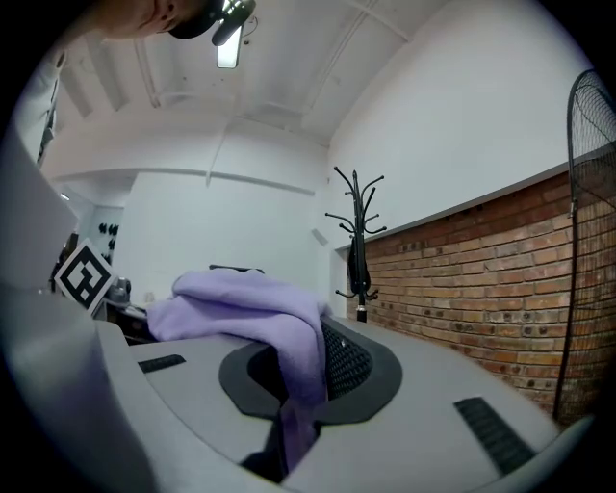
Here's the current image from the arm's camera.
In terms of distance to the camera, between the coat rack seen at x=359, y=250 and the surface at x=284, y=249 the larger belongs to the surface at x=284, y=249.
In terms of distance to the camera, between the surface at x=355, y=194 and the surface at x=295, y=215 the larger belongs to the surface at x=295, y=215.
In terms of distance to the camera, between the surface at x=269, y=159 and the surface at x=382, y=235 the larger belongs to the surface at x=269, y=159.
